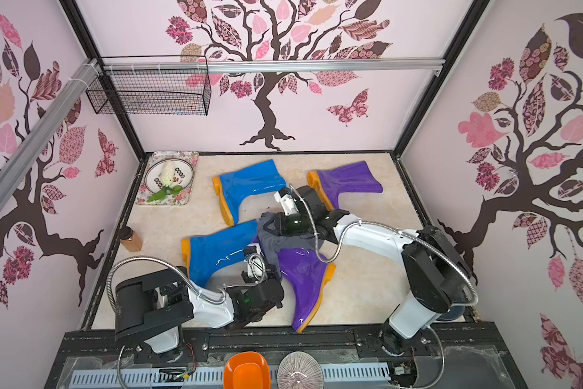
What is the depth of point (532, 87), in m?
0.67
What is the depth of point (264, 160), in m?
1.19
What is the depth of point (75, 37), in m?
0.83
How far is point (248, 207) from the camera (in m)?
1.04
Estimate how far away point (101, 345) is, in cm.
76.4
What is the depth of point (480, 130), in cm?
82.1
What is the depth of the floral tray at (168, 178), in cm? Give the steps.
Endpoints: (141, 178), (194, 178)
Physical span ~ 21.5 cm
Span in the image = 194 - 141 = 53 px
Focal length ~ 270 px
Depth = focal length * physical span / span in the image = 270 * 21.5 / 53 = 109.5 cm
